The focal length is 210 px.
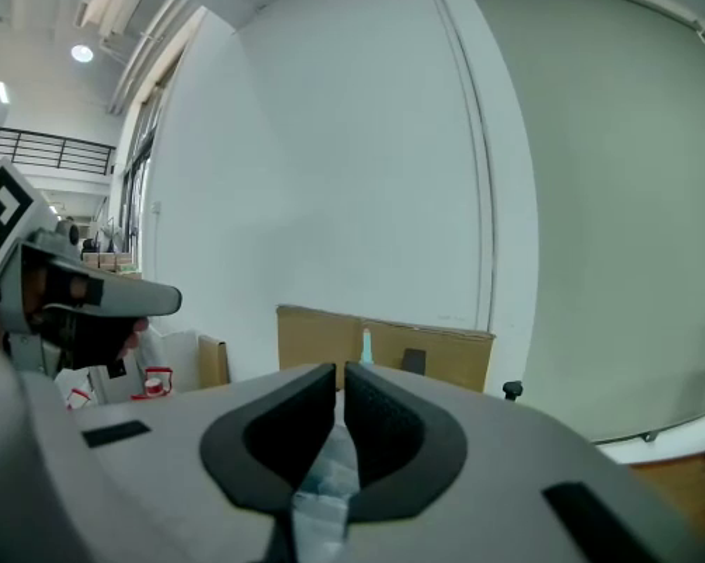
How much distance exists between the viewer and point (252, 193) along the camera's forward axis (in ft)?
2.306

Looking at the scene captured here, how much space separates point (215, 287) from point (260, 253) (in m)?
0.340

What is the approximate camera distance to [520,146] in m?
0.341

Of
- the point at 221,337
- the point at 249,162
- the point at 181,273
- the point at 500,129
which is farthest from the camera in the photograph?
the point at 181,273

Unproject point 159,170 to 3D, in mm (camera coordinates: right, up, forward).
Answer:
(-1510, 837, 1163)

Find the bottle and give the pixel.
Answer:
(367, 347)

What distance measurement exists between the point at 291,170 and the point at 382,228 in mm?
371

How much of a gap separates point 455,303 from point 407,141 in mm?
421

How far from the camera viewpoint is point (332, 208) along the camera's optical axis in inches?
22.51

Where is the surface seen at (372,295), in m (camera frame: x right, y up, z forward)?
(0.052, -0.036, 0.545)

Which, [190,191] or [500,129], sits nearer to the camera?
[500,129]

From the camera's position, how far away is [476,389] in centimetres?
41.6

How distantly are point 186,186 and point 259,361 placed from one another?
3.421 ft

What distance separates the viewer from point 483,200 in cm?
41.0

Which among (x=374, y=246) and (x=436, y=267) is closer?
(x=436, y=267)

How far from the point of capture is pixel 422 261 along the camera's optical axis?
1.600 feet

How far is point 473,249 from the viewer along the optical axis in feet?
1.434

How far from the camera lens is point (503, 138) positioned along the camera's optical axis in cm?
35.3
